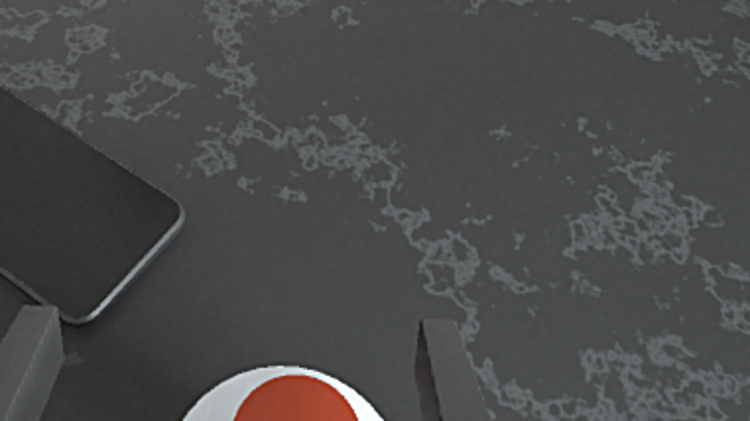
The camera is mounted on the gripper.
the phone distance (gripper tips) (cm) = 23.2
the surface at (x=174, y=8) lateral offset from jaws (cm) = left 6.4
Image vertical correction to aim the jaws at the surface at (x=731, y=366) = down
finger-to-surface at (x=733, y=101) gap (cm) = 39.0
required lateral move for the surface at (x=731, y=366) = right
remaining fingertip advance to the surface at (x=731, y=366) (cm) = 14.2
